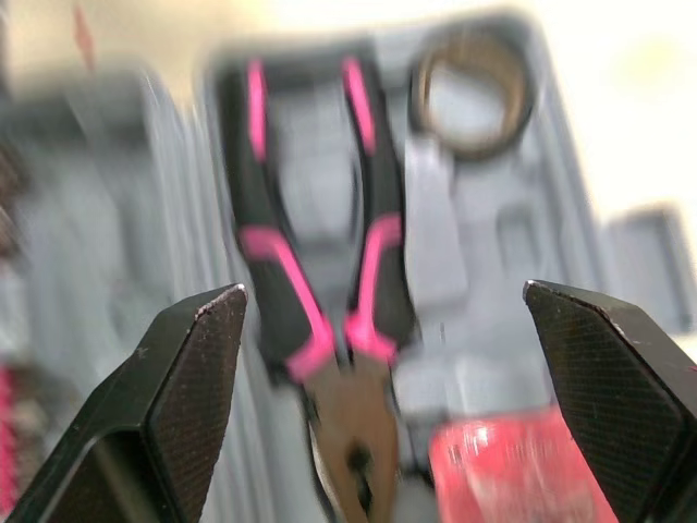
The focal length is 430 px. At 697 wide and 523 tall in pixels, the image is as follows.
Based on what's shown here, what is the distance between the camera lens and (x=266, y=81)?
0.147 m

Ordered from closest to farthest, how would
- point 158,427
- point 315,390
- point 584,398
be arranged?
point 158,427, point 584,398, point 315,390

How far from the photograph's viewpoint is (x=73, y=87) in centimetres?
13.8

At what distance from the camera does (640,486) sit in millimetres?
63

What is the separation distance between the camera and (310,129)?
0.153 metres

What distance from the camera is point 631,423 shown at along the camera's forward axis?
2.55 inches

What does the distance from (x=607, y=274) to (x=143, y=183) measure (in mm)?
157

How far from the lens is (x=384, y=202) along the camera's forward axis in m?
0.138

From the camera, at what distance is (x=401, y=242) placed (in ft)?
0.457

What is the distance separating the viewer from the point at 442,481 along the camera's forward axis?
12.4 centimetres

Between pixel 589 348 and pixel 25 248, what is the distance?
0.574 feet

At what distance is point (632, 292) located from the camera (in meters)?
0.129

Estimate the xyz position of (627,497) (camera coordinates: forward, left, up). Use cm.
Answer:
(6.6, -4.3, -3.7)

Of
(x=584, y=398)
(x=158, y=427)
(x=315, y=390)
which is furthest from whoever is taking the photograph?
(x=315, y=390)

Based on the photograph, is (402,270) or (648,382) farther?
(402,270)

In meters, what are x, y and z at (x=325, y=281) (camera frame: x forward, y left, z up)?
(0.147, 0.009, -0.007)

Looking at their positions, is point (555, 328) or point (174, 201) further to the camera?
point (174, 201)

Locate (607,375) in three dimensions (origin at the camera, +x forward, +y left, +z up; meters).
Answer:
(0.070, -0.043, -0.019)

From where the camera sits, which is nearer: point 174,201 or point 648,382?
point 648,382

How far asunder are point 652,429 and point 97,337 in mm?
154

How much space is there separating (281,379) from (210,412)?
0.197 feet

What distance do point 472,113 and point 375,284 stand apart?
2.73 inches

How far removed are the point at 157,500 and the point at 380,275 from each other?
0.088 metres
